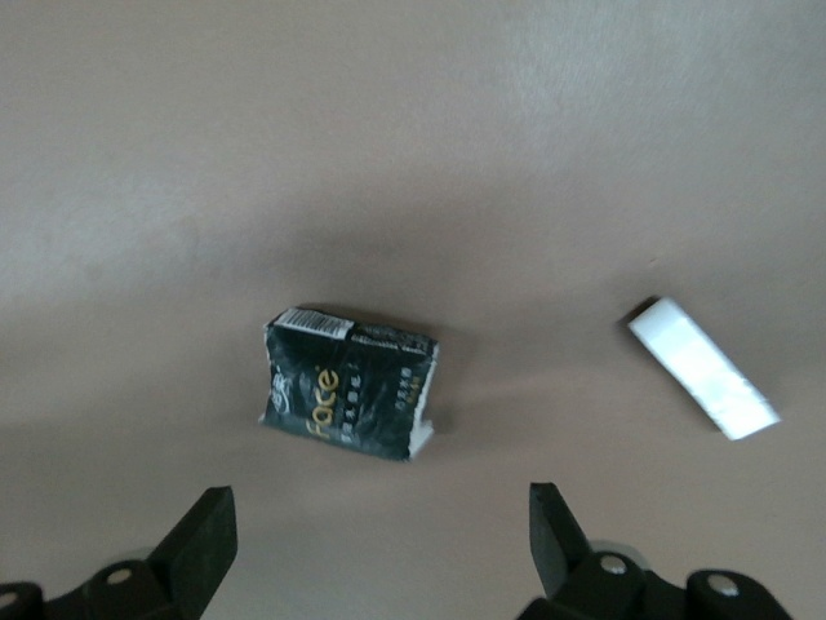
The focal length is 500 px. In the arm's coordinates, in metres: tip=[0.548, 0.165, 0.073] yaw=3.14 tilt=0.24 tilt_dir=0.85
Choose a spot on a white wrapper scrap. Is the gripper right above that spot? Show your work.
White wrapper scrap: pixel (704, 367)
Spot straight below the gripper: (407, 420)
Error right in the image ≈ 0.118 m
Error up in the image ≈ 0.024 m
Image right, in the arm's axes = (cos(yaw), sin(yaw)) = (cos(3.14), sin(3.14)) = (-1.000, 0.002)
Image up, in the arm's axes = (-sin(yaw), cos(yaw)) = (-0.002, -1.000)
Move = error right × image right + error up × image up = 0.118 × (-1.000, 0.002) + 0.024 × (-0.002, -1.000) = (-0.118, -0.024) m
New position = tip + move = (0.548, 0.165) + (-0.118, -0.024) = (0.430, 0.141) m
Distance to move = √((-0.118)² + (-0.024)²) = 0.120 m
Lined up (within 0.02 m)? 0.120 ≥ 0.02, so no
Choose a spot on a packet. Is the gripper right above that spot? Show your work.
Packet: pixel (350, 384)
Spot straight below the gripper: (407, 420)
Error right in the image ≈ -0.024 m
Error up in the image ≈ 0.015 m
Image right, in the arm's axes = (cos(yaw), sin(yaw)) = (cos(3.14), sin(3.14)) = (-1.000, 0.002)
Image up, in the arm's axes = (-sin(yaw), cos(yaw)) = (-0.002, -1.000)
Move = error right × image right + error up × image up = -0.024 × (-1.000, 0.002) + 0.015 × (-0.002, -1.000) = (0.024, -0.015) m
New position = tip + move = (0.548, 0.165) + (0.024, -0.015) = (0.572, 0.150) m
Distance to move = √(0.024² + (-0.015)²) = 0.028 m
Lined up (within 0.02 m)? 0.028 ≥ 0.02, so no
